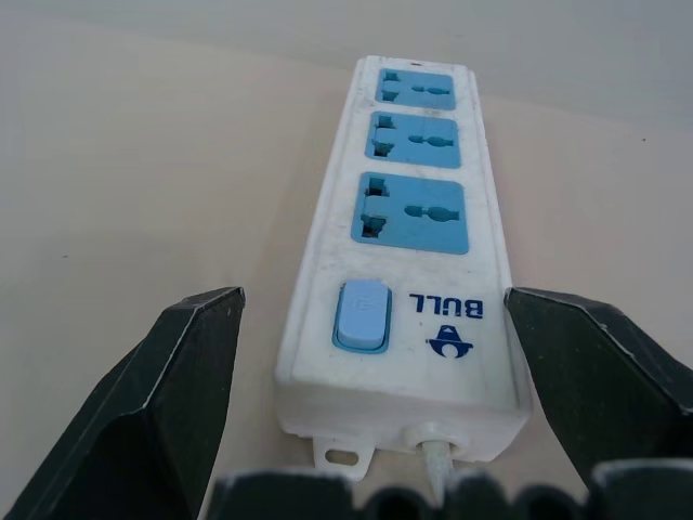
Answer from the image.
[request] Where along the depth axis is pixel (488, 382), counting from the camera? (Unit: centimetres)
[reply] 9.1 cm
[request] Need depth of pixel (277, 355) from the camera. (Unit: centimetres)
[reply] 9.5 cm
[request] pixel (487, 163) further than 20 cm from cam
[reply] no
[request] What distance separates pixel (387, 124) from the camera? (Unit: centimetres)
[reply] 16.0 cm
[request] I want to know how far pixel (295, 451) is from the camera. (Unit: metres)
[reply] 0.119 m
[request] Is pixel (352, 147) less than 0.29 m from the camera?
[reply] yes
